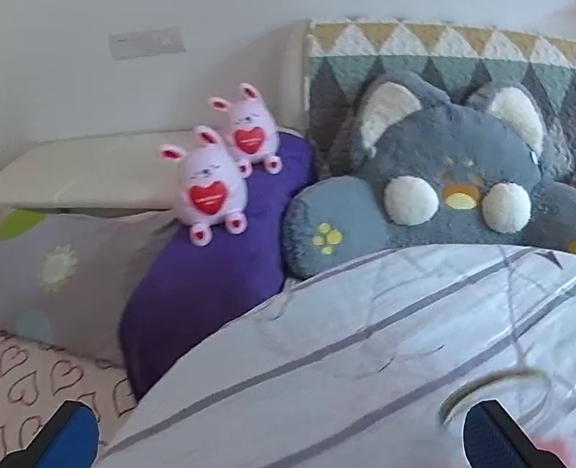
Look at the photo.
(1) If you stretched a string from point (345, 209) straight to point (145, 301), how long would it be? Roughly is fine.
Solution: 15 inches
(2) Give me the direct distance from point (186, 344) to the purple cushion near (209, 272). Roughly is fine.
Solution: It comes to 4 inches.
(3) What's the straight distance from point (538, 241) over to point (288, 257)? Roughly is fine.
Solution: My estimate is 18 inches.
